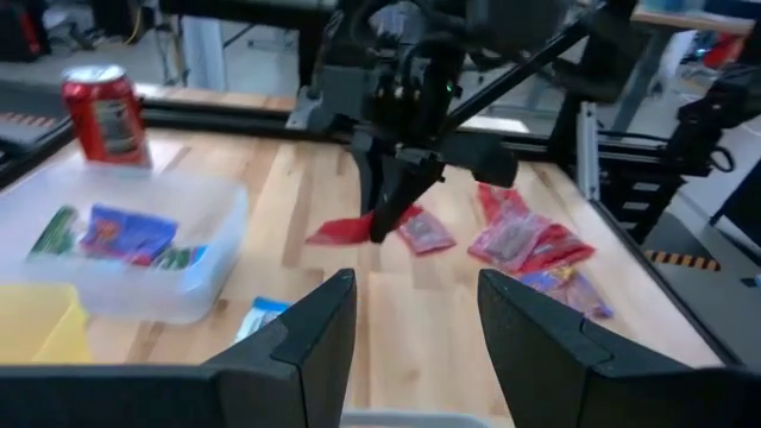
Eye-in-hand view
[INFO] end-effector offset to the red soda can (m; use signs: + is right and down and forward): (-0.304, -0.041, +0.314)
[INFO] fingertip distance (the purple-blue packet at (131, 237)) (m): 0.336
